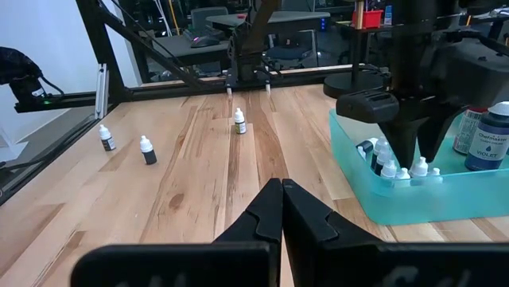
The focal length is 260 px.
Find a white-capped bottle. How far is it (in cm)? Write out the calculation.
Pixel: (106, 139)
Endpoints: (102, 125), (110, 149)
Span in the image = sqrt((110 - 102)**2 + (149 - 125)**2) = 25 px
Physical span ~ 4.7 cm
Depth = focal length * physical span / span in the image = 260 * 4.7 / 25 = 48.9 cm
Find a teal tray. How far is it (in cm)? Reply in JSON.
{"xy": [403, 202], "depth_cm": 25.8}
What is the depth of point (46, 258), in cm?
27.4
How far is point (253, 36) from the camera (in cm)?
61.0
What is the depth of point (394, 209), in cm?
26.2
